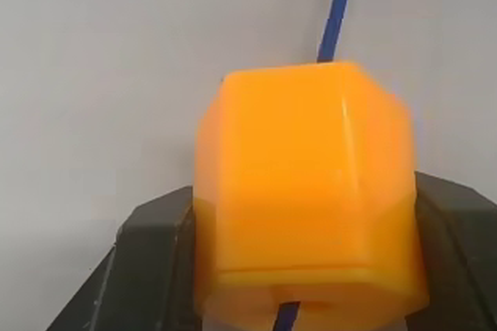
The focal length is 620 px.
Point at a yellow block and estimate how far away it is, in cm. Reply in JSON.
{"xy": [308, 182], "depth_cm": 7.7}
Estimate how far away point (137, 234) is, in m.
0.07
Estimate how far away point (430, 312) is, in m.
0.08
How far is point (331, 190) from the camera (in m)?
0.08
